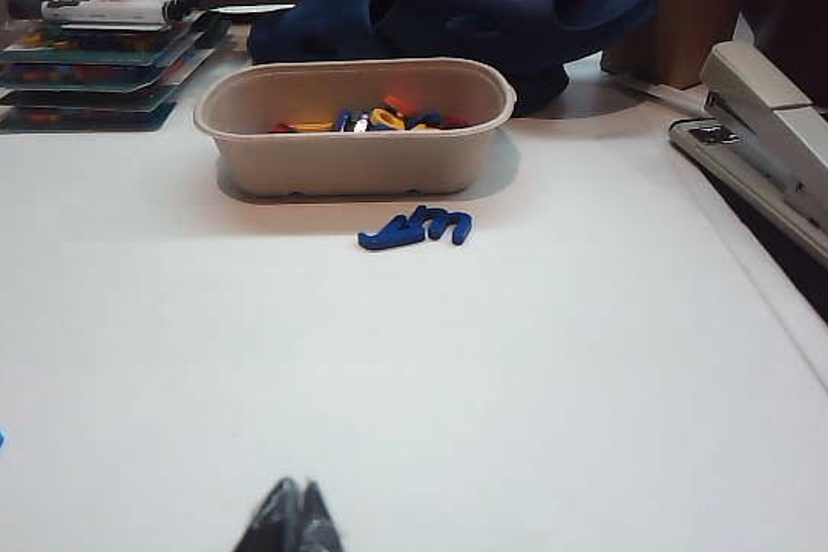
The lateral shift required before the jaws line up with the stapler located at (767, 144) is 22cm to the right.
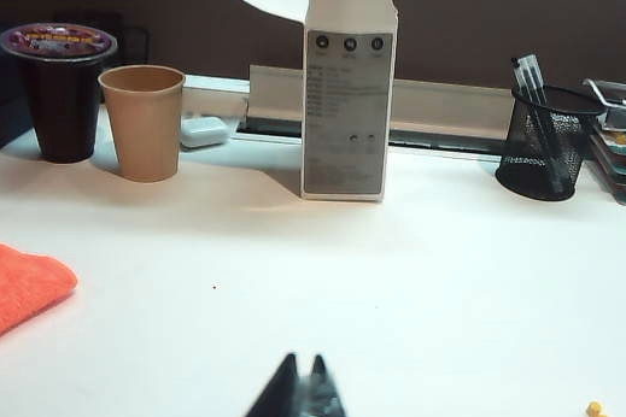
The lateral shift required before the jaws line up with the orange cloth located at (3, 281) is 22cm to the left.
